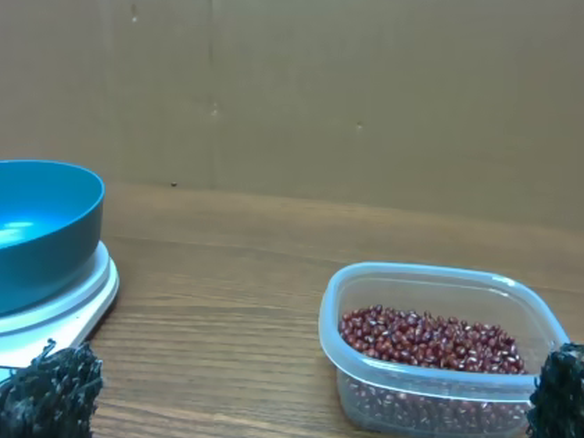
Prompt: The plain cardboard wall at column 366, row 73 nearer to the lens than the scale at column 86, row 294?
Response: No.

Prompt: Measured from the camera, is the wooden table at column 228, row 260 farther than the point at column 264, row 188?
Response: No.

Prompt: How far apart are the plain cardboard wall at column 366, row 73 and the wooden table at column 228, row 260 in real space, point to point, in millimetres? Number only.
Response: 281

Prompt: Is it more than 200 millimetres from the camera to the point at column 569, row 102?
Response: Yes.

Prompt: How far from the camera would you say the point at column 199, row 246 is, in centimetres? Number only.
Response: 50.5

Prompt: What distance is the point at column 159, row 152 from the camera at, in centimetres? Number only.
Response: 63.9

